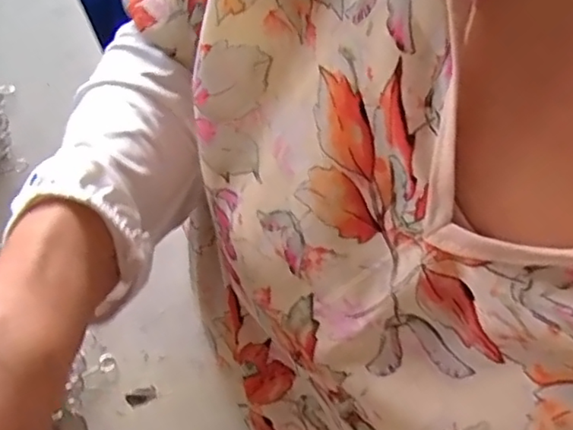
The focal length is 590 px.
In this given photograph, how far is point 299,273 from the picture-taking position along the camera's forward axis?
23.7 centimetres

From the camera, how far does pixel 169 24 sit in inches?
11.82

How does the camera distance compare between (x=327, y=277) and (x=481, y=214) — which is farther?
(x=327, y=277)

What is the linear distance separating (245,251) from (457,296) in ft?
0.29

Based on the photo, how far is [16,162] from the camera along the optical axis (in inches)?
15.66

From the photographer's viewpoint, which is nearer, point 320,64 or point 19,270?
point 19,270

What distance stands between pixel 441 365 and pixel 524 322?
44 millimetres

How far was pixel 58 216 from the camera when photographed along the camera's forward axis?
0.674 ft

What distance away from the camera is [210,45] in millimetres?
234

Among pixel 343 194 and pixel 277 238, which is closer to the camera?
pixel 343 194

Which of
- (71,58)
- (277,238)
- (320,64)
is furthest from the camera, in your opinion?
(71,58)

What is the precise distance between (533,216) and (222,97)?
0.13 metres

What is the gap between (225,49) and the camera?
9.17 inches

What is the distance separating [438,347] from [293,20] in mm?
129

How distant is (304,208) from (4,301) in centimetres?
11.0

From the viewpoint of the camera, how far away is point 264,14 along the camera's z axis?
226 mm

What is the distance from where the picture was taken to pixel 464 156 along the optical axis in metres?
0.18

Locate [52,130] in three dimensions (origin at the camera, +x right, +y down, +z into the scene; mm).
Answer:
(-174, -63, 420)

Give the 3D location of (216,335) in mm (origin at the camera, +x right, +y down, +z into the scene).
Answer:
(-41, 70, 344)

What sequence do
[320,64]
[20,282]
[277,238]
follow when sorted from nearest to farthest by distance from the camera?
1. [20,282]
2. [320,64]
3. [277,238]

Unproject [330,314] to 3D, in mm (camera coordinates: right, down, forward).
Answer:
(16, 38, 236)

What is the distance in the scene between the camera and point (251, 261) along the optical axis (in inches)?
9.88

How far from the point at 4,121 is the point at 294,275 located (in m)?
0.28
